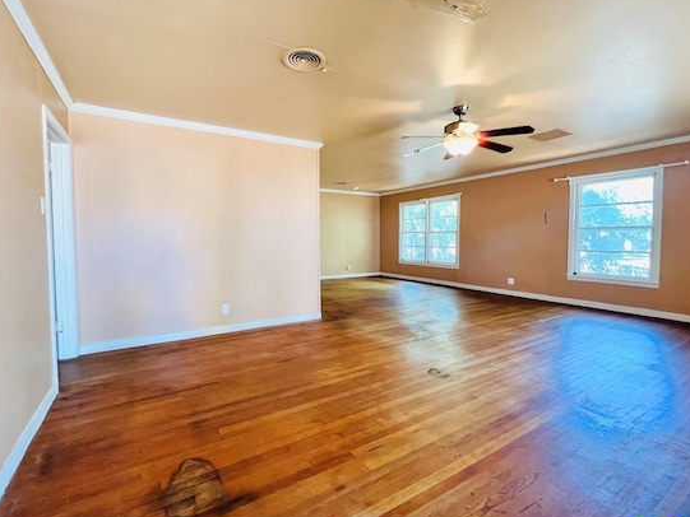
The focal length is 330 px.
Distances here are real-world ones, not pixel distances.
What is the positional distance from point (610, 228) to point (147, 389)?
6.49m

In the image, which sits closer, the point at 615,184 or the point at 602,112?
the point at 602,112

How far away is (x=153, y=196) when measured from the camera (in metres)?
3.58

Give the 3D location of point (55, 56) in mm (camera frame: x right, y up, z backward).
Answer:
(-2062, 1441, -2277)

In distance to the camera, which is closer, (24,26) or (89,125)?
(24,26)

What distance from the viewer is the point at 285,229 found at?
177 inches

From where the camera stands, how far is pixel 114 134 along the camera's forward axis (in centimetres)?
336

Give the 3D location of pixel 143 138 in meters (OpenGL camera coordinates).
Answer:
(-2.18, 1.31, -3.51)

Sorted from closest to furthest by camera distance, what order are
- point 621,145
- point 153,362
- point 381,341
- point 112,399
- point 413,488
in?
point 413,488 → point 112,399 → point 153,362 → point 381,341 → point 621,145

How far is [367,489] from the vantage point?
62.4 inches

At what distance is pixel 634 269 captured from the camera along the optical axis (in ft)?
16.7

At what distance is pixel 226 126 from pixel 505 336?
4129 millimetres

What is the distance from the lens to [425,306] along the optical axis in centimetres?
579

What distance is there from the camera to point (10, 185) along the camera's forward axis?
68.5 inches

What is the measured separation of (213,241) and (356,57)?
8.61 ft

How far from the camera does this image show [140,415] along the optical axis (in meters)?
2.22

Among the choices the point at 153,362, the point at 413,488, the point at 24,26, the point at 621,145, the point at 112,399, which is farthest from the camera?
the point at 621,145

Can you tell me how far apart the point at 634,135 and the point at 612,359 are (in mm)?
3101

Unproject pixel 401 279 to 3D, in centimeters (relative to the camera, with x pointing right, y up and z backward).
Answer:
(154, -57, -928)

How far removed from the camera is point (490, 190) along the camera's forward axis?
23.2 ft

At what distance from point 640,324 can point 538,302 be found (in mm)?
1575

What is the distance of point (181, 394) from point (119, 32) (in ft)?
8.27

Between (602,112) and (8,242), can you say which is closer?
(8,242)
